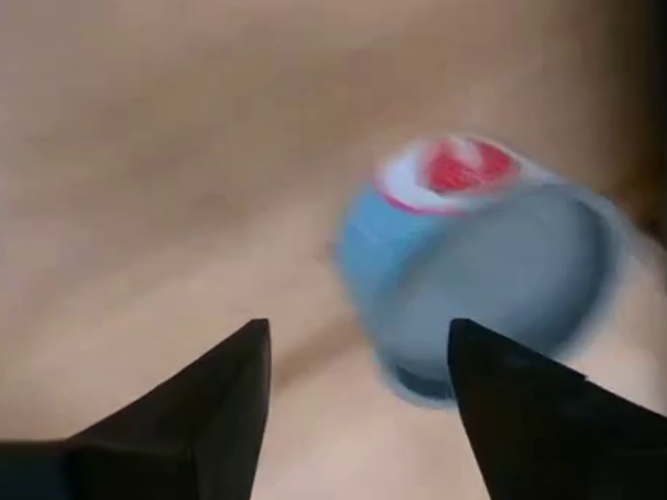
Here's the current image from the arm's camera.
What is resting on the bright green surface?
The surface is not bright green; it is a tan or beige colour, and a blue can-like object is on it.

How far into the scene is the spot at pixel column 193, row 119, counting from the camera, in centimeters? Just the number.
11.7

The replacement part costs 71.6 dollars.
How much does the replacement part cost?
The replacement part costs 71.6 dollars.

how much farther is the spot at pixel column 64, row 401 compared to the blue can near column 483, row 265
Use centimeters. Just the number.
3.2

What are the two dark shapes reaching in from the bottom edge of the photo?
The gripper's fingers

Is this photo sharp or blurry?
The photo is blurry, with soft edges throughout.

